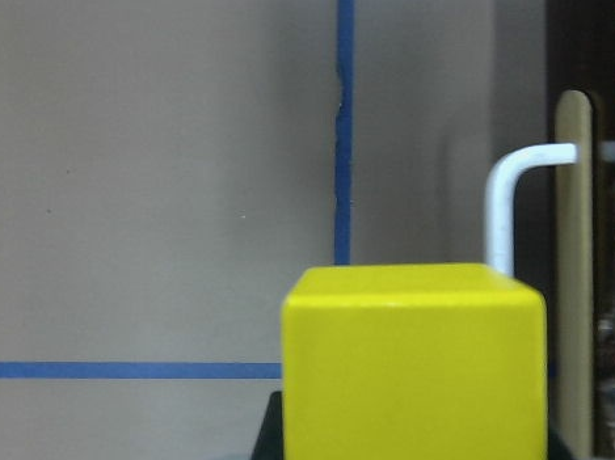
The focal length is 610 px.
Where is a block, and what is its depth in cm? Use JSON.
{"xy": [412, 427], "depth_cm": 11.4}
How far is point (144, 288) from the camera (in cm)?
37.6
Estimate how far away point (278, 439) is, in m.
0.126
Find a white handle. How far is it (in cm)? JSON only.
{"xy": [506, 210], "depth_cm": 25.0}
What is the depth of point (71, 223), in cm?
36.8
